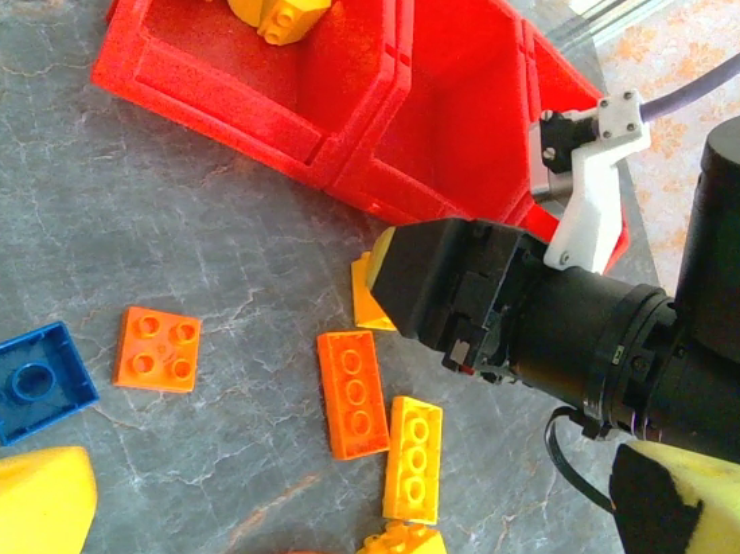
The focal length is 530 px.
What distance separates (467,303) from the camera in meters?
0.217

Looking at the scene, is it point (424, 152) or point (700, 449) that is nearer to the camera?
point (700, 449)

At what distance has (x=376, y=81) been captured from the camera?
0.255m

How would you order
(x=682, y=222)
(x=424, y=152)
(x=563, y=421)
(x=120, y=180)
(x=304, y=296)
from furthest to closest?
1. (x=682, y=222)
2. (x=563, y=421)
3. (x=424, y=152)
4. (x=304, y=296)
5. (x=120, y=180)

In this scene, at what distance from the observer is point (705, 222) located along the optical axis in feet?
0.505

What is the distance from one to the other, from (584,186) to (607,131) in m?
0.026

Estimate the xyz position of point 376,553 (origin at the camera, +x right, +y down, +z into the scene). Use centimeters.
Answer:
(0.3, 13.4, 25.6)

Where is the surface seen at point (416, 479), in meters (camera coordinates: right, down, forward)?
(0.025, 0.110, 0.288)

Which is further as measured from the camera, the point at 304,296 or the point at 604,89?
the point at 604,89

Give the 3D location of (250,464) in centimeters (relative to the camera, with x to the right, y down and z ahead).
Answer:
(-5.5, 8.6, 24.0)

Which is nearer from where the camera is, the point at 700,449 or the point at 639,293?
the point at 700,449

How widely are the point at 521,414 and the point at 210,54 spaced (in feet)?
1.034

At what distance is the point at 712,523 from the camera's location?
6.8 centimetres

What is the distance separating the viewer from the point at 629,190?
2.193ft

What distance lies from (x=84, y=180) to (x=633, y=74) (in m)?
0.756

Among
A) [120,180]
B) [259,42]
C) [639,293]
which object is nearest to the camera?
[639,293]

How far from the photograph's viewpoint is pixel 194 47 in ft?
0.902

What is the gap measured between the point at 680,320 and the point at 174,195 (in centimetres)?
21.6

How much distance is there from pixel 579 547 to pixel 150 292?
0.357 metres

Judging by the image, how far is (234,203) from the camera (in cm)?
27.1

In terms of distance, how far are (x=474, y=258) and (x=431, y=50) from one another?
9.17 inches

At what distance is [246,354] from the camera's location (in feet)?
0.831

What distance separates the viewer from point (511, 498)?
358 millimetres
